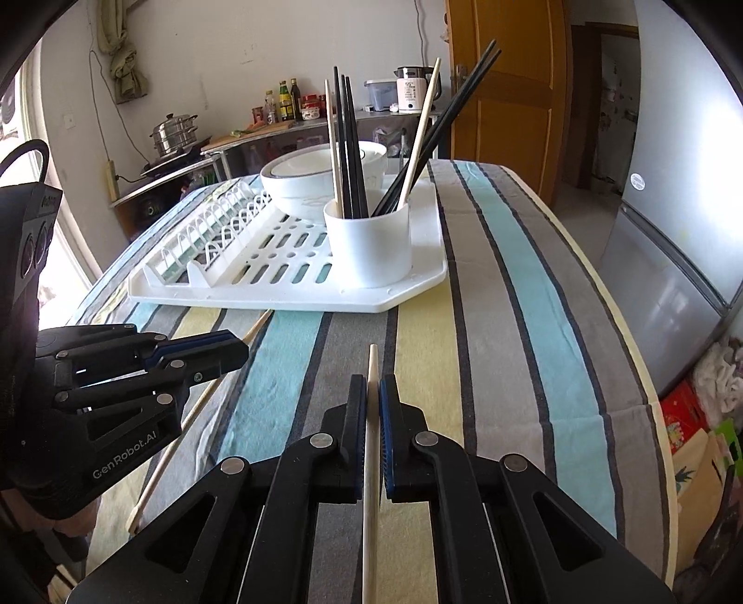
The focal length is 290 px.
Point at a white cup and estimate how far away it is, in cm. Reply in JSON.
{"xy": [372, 250], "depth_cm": 20.6}
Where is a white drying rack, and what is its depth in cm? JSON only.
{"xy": [236, 252], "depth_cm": 29.7}
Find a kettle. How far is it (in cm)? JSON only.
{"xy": [413, 80], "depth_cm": 94.0}
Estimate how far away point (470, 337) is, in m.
0.201
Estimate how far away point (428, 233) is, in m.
0.279
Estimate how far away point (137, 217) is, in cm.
120.2
